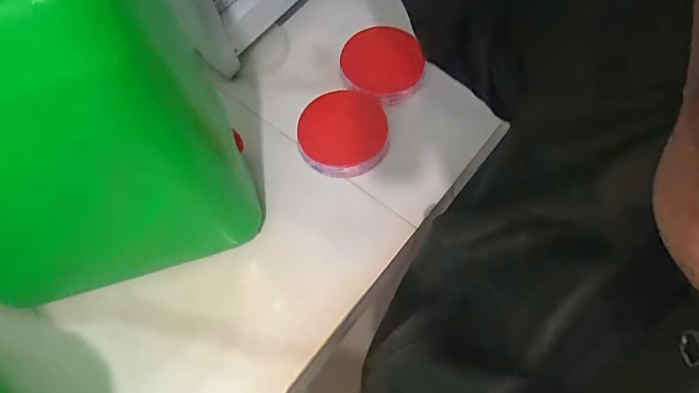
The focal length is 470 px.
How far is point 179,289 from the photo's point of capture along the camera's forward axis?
557 mm

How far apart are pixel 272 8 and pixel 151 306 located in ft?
1.431

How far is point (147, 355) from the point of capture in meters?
0.530

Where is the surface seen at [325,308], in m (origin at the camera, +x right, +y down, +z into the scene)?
(-0.028, 0.132, 0.548)

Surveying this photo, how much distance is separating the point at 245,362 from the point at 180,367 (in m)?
0.073

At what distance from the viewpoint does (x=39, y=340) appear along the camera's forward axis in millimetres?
548

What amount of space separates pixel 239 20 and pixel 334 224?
311mm

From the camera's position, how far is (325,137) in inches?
23.41

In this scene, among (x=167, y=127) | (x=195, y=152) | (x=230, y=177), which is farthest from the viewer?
(x=230, y=177)

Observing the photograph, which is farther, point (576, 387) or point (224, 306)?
point (224, 306)

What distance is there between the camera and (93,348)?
53.4 centimetres

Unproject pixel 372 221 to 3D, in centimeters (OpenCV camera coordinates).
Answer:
(2.9, 3.2, 59.0)

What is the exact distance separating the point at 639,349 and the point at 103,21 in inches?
12.33

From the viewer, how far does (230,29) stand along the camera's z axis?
2.068 feet

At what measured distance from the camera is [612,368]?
0.199 metres

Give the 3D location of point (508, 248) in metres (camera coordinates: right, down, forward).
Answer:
(0.110, 0.036, 0.321)

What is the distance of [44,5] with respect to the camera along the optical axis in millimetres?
242

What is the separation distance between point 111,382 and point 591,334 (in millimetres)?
502

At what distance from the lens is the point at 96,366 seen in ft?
1.727

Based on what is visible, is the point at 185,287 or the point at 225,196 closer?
the point at 225,196

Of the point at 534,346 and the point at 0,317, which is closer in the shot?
the point at 534,346

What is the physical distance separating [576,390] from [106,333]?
510 mm

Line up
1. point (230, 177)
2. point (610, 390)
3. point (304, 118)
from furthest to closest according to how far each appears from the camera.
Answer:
point (304, 118) → point (230, 177) → point (610, 390)
